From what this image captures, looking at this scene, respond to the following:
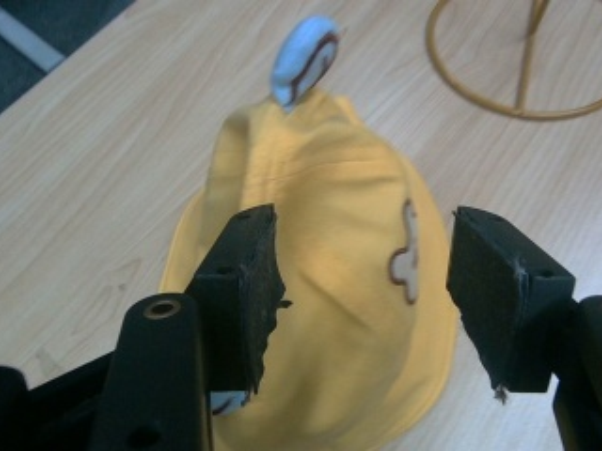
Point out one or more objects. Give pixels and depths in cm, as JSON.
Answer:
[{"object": "hat", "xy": [343, 282], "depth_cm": 16.2}]

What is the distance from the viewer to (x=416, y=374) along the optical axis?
214 millimetres

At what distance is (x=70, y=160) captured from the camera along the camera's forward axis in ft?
1.083

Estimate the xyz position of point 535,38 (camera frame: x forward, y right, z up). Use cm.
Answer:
(31.2, 18.7, 14.9)

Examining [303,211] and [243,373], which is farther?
[303,211]

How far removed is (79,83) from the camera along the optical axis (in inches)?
14.24

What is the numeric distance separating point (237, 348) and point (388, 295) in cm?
10.3

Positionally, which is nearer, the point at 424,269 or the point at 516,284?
the point at 516,284

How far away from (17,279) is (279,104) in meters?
0.245

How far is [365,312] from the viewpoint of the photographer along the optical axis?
16.3 centimetres

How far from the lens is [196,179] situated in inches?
12.04

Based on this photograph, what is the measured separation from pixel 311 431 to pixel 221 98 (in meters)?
0.261

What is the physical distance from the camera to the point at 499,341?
0.077m

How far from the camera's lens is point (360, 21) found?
1.131 ft

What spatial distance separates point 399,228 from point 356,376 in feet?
0.209

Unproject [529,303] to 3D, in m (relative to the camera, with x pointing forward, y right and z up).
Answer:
(0.070, 0.041, -0.014)

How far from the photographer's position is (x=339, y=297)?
161mm

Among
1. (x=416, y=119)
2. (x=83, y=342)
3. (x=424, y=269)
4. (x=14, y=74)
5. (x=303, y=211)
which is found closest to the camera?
(x=303, y=211)
